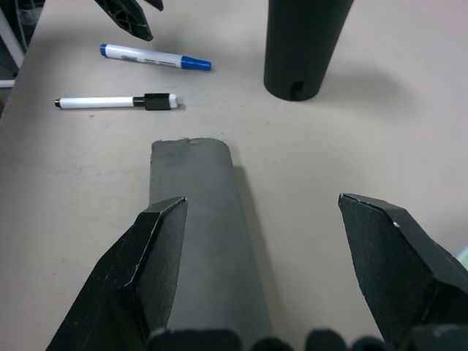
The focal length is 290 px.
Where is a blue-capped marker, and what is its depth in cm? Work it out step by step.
Pixel: (114, 51)
Endpoints: (100, 49), (210, 66)
Span in pixels = √((210 - 100)² + (66 - 49)²) = 111 px
True span ≈ 11.0 cm
Depth = focal length × true span / span in pixels = 290 × 11.0 / 111 = 28.7 cm
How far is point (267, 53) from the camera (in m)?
0.24
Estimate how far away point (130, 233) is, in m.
0.07
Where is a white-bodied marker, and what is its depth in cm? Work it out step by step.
Pixel: (151, 102)
Endpoints: (55, 102), (176, 102)
Span in pixels = 176 - 55 = 121 px
True span ≈ 10.1 cm
Depth = focal length × true span / span in pixels = 290 × 10.1 / 121 = 24.2 cm
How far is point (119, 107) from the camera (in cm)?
24.2
